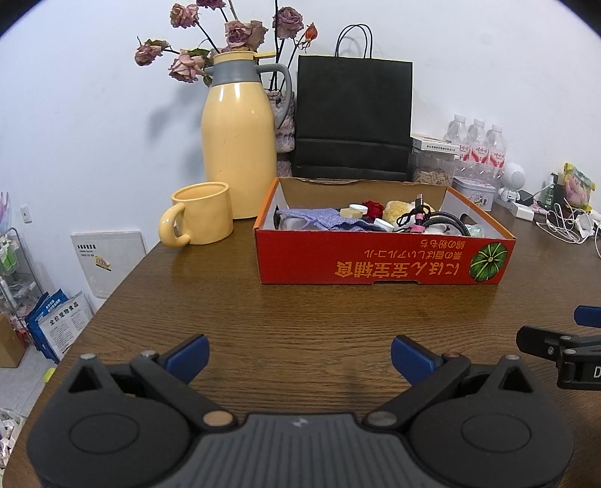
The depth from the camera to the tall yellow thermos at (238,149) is 0.428 m.
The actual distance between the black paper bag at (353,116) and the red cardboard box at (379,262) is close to 0.396 m.
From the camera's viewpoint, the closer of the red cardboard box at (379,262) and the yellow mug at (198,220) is the red cardboard box.
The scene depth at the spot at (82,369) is 0.069 m.
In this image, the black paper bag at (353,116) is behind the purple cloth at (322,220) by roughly 0.228 m.
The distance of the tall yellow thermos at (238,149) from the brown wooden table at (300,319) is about 0.313 m.
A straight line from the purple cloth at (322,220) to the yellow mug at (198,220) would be 0.200 m long.
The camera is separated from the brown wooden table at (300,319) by 0.274 m.
